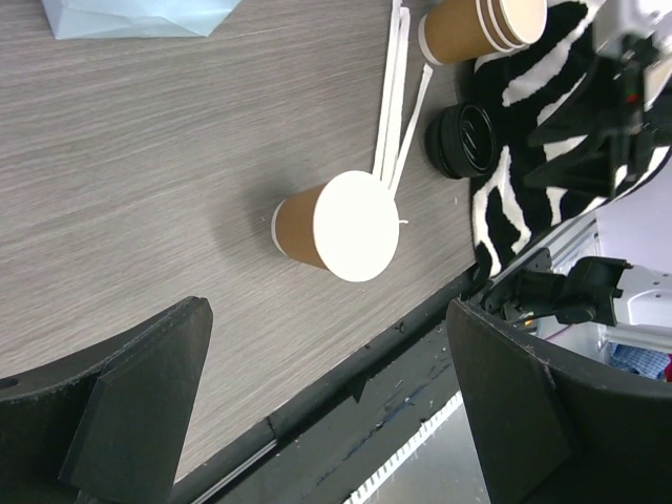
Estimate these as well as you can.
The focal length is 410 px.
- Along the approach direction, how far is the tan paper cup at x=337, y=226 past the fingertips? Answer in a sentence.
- To be level with the tan paper cup at x=337, y=226, the gripper must still advance 0.137m.
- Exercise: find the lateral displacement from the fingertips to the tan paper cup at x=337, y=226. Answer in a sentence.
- The lateral offset of the tan paper cup at x=337, y=226 from the gripper fingertips is 0.005m right.
